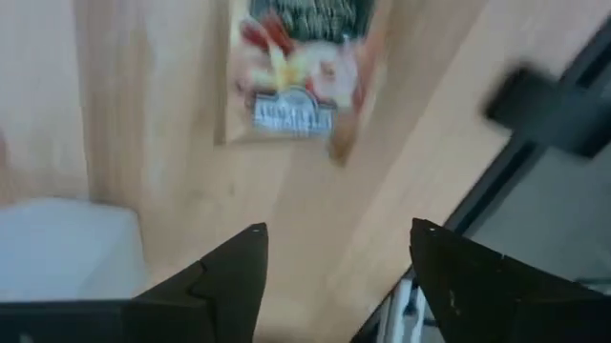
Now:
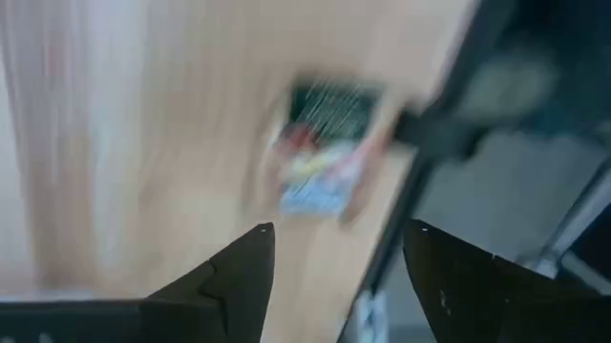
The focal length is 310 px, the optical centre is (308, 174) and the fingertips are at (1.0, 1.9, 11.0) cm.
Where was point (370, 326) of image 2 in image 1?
[410, 313]
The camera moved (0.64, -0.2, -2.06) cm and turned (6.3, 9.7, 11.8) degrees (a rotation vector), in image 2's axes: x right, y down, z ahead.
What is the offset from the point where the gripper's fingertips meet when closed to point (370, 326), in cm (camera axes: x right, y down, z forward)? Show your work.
In image 1: (410, 313)
Lens distortion: small
Corrected for the turn = (410, 313) rotated by (-6.3, -9.7, -11.8) degrees = (388, 329)
Parallax in x = 388 − 370 = 18 px
Pixels from centre = 388 − 308 = 80 px
Depth = (focal length × move right − pixels from centre × move ahead) / parallax = (310 × 0.64 − 80 × (-2.06)) / 18 = (198.4 − (-164.8)) / 18 = 363.2 / 18 = 20.2 cm
Right of the camera = (x − centre x) × depth / focal length = (370 − 308) × 20.2 / 310 = 4.0 cm
Down from the camera = (y − centre y) × depth / focal length = (326 − 174) × 20.2 / 310 = 9.9 cm
From the fingertips = (right, down, depth) − fingertips = (4.0, 9.9, 20.2) − (1.0, 1.9, 11.0) = (3.0, 8.0, 9.2) cm
Between the fingers? no
